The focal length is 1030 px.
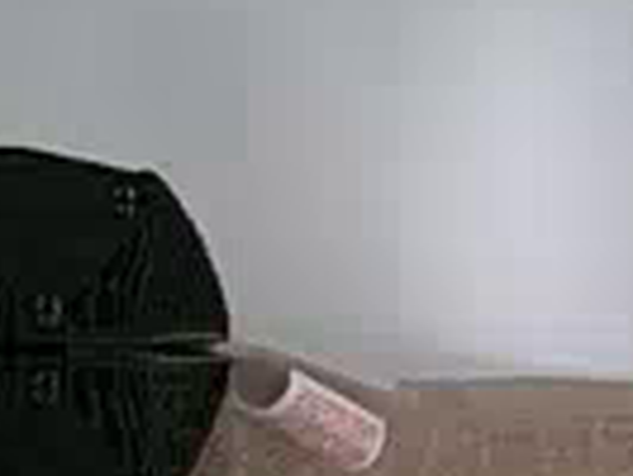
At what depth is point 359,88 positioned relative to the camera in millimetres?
400

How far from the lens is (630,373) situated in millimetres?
417

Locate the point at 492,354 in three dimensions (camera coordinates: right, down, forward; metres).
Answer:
(0.067, 0.044, 0.391)

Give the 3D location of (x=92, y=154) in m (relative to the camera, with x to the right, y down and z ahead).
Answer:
(-0.066, -0.025, 0.349)

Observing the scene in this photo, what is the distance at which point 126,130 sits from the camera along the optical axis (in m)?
0.355

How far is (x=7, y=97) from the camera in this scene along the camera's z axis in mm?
343

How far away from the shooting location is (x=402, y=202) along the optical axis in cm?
39.4

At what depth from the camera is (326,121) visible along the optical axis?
390 millimetres

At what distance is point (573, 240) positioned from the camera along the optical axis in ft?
1.392

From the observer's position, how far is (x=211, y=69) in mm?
376

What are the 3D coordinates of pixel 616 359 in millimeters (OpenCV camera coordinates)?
(125, 50, 417)

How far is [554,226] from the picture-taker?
42.2 centimetres
